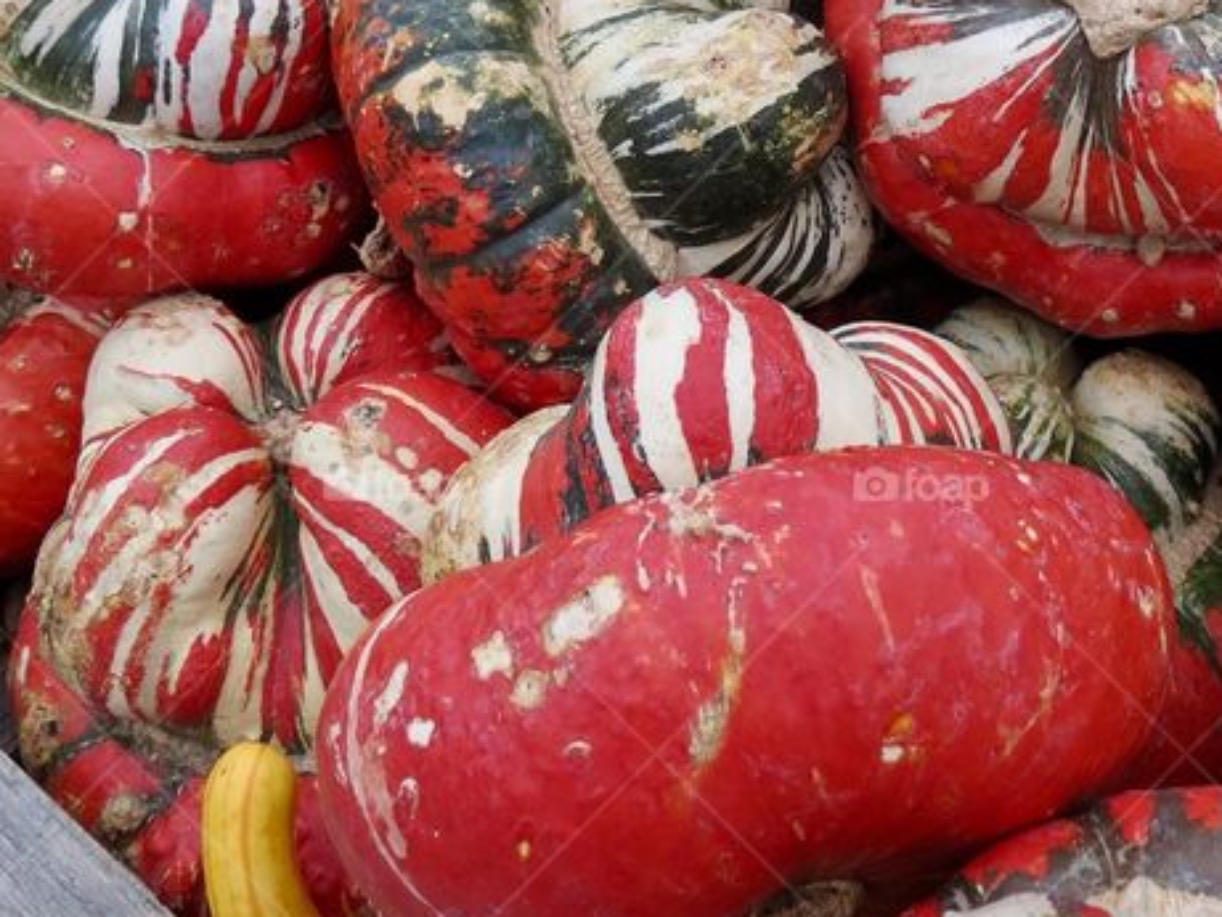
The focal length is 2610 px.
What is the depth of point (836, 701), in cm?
62.9
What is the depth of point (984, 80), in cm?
77.1
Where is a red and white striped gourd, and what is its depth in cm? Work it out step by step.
Position in the image: (746, 708)
Opposite edges: (340, 844), (1159, 581)
Apparent size = sqrt((1159 - 340)**2 + (844 - 581)**2) = 860 px
True size ~ 21.1 cm
Distance = focal length * true size / apparent size = 2610 * 21.1 / 860 = 64.0 cm
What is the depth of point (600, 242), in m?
0.790
